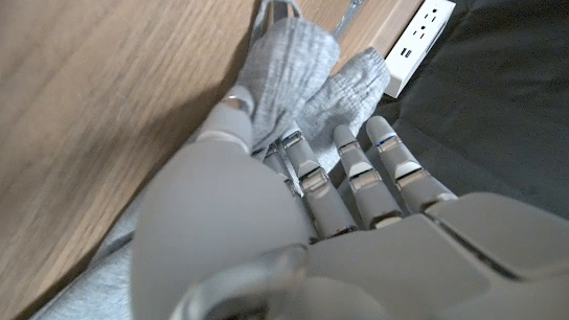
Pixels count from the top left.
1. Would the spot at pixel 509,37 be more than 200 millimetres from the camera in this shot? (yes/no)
yes
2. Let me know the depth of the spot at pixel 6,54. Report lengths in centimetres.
~7 centimetres
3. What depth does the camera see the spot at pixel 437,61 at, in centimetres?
~46 centimetres
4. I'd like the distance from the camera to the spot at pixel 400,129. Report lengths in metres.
~0.45 metres
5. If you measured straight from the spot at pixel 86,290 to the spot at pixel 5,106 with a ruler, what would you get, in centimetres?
~10 centimetres
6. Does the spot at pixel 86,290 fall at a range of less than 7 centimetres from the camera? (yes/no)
no
